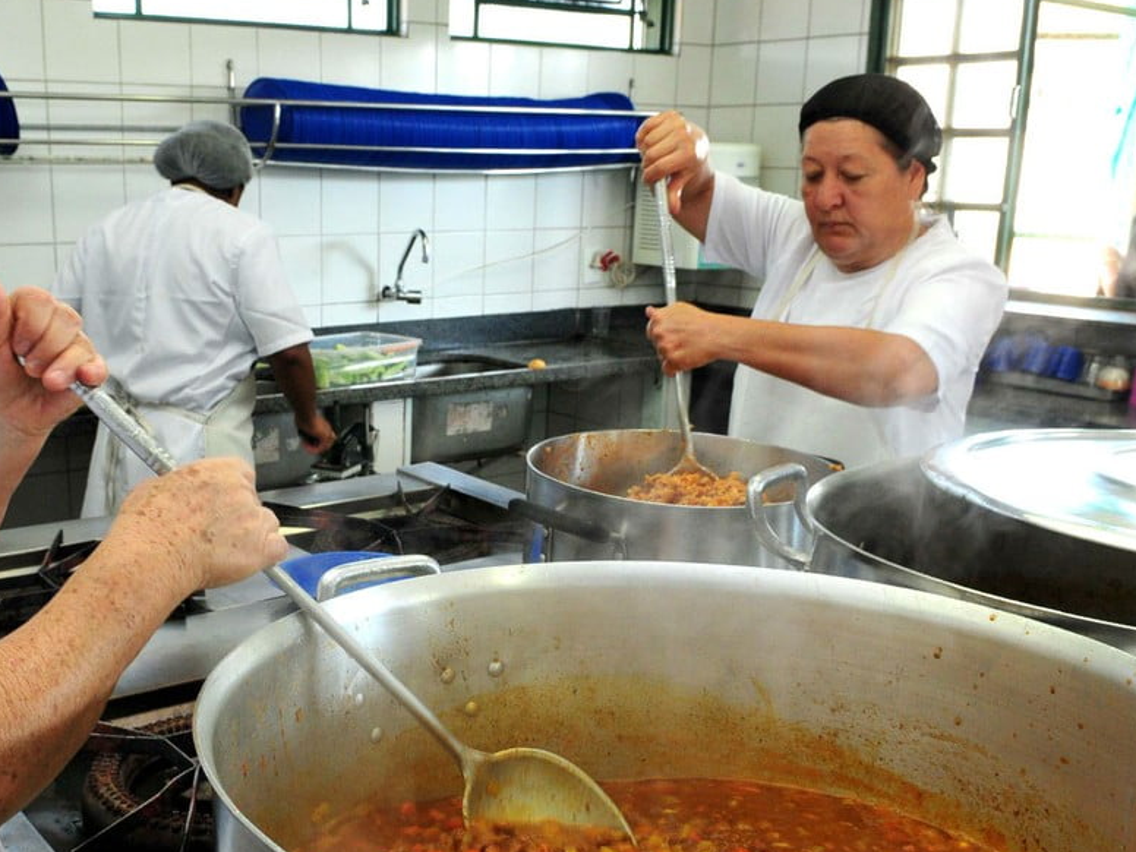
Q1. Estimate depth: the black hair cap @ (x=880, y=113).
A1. It's 239.7 centimetres away.

